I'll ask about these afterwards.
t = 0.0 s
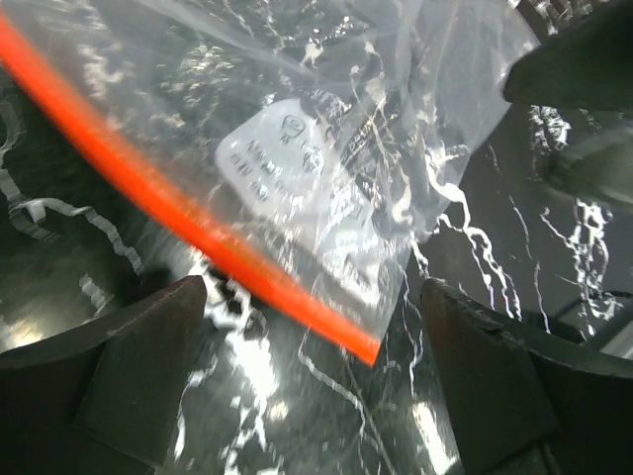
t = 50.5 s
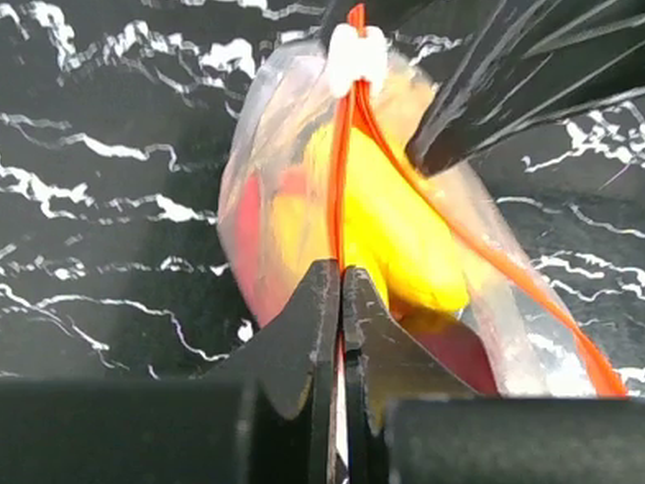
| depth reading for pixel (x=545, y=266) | 42.5 centimetres |
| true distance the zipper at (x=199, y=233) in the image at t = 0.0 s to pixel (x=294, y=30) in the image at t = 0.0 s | 13.4 centimetres |
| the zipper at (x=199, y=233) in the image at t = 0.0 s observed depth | 18.4 centimetres |
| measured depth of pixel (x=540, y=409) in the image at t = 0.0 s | 6.9 centimetres |
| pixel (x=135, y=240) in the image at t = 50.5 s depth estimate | 44.1 centimetres |
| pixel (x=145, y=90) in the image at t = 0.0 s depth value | 19.1 centimetres |
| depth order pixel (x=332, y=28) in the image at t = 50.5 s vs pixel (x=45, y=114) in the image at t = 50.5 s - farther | Pixel (x=45, y=114) in the image at t = 50.5 s |
